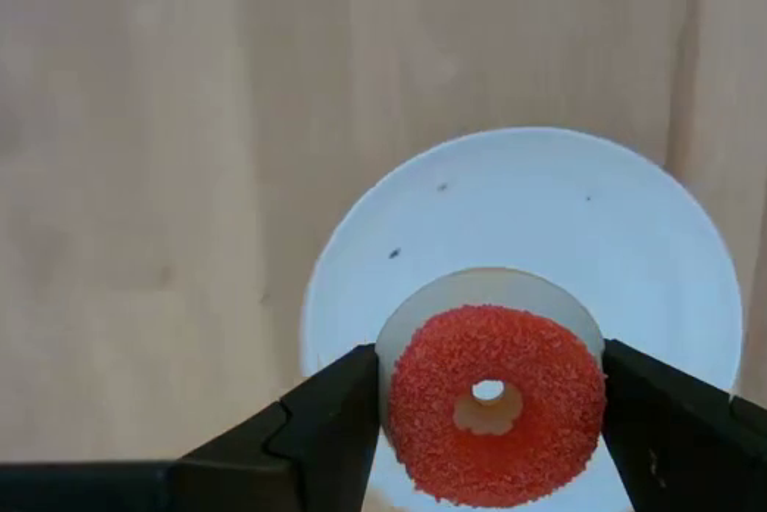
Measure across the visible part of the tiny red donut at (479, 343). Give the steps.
Actual size: about 3.9 cm
Edges: (389, 389), (599, 426)
Size in the image = sqrt((599 - 389)^2 + (426 - 389)^2) = 213 px
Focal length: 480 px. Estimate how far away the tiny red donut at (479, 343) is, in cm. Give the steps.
Depth = focal length * actual size / size in the image = 480 * 3.9 / 213 = 8.8 cm
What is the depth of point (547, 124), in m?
0.204
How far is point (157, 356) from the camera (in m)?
0.234
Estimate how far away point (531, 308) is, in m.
0.086
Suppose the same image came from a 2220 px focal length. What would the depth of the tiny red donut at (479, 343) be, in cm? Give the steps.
Depth = focal length * actual size / size in the image = 2220 * 3.9 / 213 = 40.6 cm
